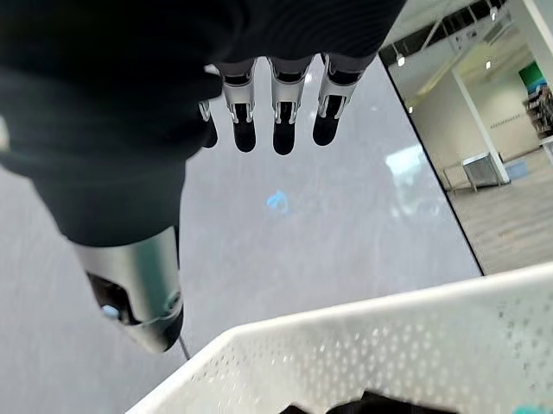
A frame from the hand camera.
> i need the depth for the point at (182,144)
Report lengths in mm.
67
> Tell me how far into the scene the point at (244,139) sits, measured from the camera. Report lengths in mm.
180
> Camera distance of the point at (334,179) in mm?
595
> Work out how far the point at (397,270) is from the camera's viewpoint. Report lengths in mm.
557
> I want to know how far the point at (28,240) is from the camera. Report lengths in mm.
768
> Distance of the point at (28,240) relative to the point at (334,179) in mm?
855
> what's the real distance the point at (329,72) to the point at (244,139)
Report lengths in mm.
71
